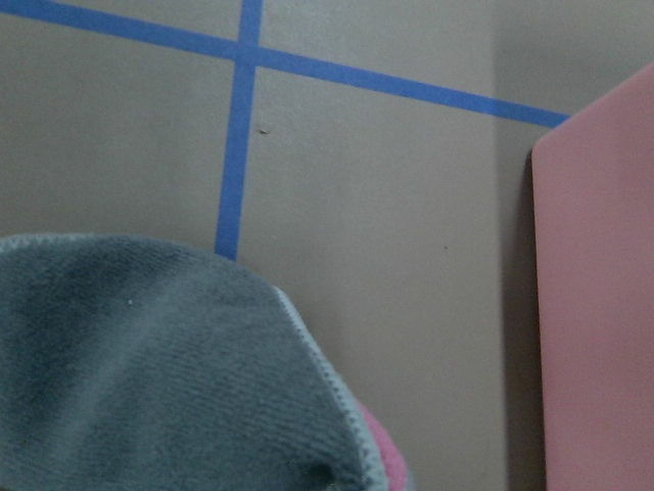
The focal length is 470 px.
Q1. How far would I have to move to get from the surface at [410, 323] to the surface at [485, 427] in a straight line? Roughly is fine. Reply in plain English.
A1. The actual distance between the surface at [410, 323] and the surface at [485, 427] is close to 0.06 meters.

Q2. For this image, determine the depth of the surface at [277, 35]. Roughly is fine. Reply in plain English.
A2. The distance between the lens and the surface at [277, 35] is 0.23 meters.

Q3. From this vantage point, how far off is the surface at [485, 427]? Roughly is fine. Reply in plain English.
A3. The image puts the surface at [485, 427] at a depth of 0.24 meters.

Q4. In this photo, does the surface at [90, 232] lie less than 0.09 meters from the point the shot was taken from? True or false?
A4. false

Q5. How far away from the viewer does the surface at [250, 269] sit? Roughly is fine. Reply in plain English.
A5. In camera coordinates, the surface at [250, 269] has a depth of 0.21 meters.

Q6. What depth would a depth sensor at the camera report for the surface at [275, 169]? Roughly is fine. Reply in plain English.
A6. The depth of the surface at [275, 169] is 0.22 meters.

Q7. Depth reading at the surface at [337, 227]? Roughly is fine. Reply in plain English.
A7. Along the camera's viewing axis, the surface at [337, 227] is 0.23 meters out.

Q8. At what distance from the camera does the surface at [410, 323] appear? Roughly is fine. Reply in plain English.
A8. The distance between the lens and the surface at [410, 323] is 0.23 meters.

